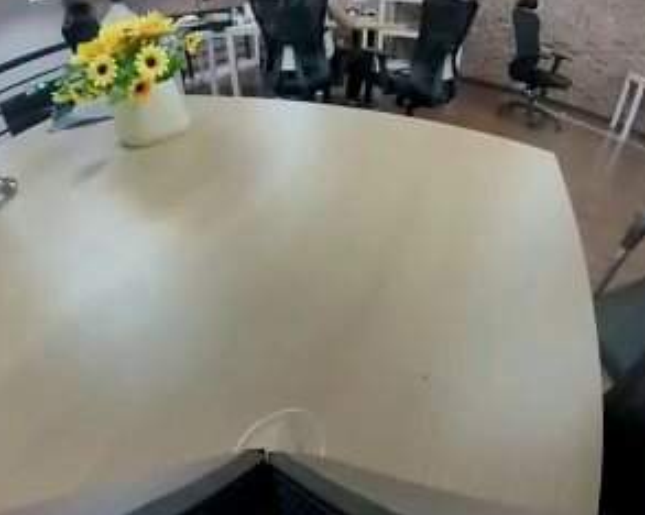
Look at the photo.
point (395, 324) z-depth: 19.6 cm
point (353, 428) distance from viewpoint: 14.6 cm
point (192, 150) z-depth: 39.2 cm
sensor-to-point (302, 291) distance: 21.3 cm
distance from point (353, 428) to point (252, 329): 8.0 cm
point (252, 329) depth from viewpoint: 18.7 cm
